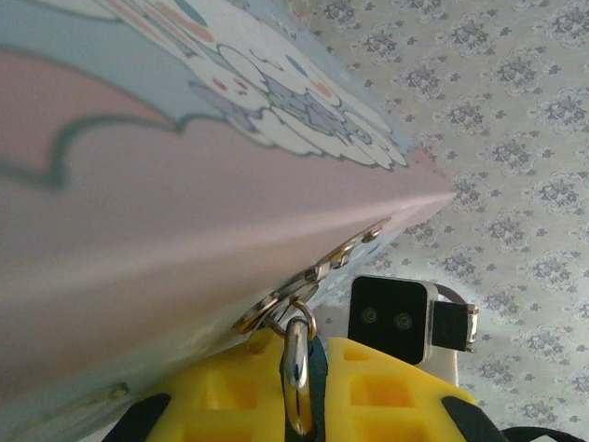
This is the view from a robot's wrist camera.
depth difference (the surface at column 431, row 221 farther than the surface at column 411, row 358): 40.5cm
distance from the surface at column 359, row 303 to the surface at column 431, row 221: 43.4cm
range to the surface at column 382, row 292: 19.0cm
